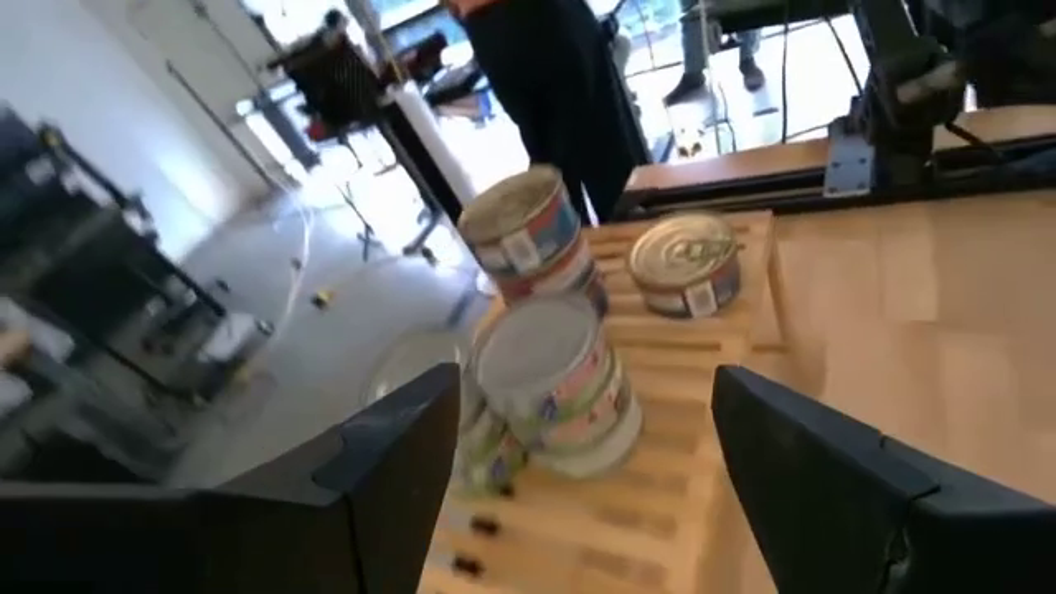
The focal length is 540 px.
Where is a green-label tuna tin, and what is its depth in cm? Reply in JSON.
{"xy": [548, 370], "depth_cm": 30.3}
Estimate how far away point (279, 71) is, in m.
2.317
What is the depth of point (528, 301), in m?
0.355
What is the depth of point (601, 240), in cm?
54.3
